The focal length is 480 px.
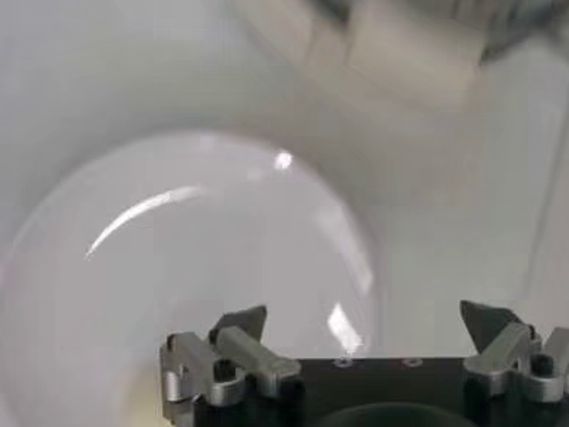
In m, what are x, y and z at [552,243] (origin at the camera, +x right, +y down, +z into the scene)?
(0.315, 0.036, 0.533)

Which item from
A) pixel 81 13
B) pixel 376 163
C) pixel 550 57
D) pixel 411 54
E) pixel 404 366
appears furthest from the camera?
pixel 550 57

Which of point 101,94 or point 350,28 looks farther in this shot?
point 101,94

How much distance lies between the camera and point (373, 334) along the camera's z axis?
0.464 meters

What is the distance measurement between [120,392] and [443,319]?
0.319m

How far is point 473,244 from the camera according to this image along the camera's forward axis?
0.507m

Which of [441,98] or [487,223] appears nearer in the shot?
[441,98]

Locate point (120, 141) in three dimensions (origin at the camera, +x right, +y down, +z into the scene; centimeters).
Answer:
(-13.3, -6.0, 41.4)

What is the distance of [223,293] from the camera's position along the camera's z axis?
0.439m

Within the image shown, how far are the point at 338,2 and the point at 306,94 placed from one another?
167 millimetres

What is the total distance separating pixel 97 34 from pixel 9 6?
0.202 ft

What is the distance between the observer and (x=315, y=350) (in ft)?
1.509

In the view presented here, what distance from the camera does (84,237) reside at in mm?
401

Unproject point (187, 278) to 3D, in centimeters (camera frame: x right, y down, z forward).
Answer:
(-8.1, 5.6, 43.0)

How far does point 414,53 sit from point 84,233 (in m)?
0.288

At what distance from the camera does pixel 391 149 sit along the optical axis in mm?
475

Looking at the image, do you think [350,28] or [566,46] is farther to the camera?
[566,46]

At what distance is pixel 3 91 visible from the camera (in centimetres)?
39.2

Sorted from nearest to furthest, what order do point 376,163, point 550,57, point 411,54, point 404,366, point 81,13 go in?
point 404,366, point 411,54, point 81,13, point 376,163, point 550,57

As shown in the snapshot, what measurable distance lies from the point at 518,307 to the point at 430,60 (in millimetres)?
377

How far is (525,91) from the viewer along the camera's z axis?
0.511 meters

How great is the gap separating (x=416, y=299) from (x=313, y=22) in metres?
0.306

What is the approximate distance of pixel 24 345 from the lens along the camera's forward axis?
15.57 inches
